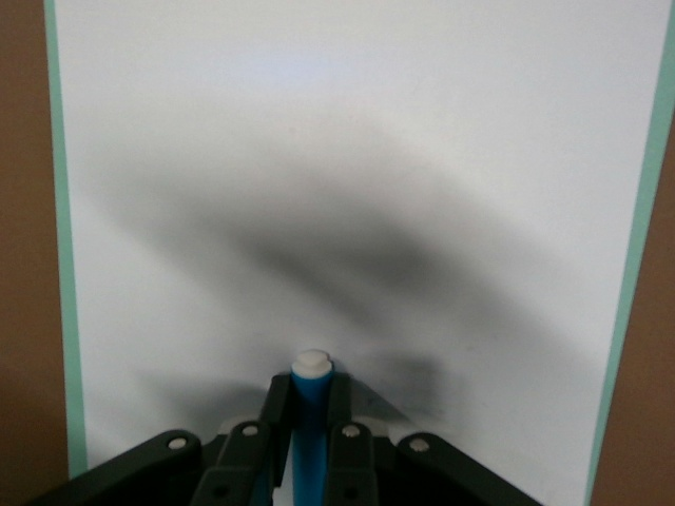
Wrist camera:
Give a pixel on a blue marker, and its distance along the optical axis in meters.
(310, 421), 0.15 metres
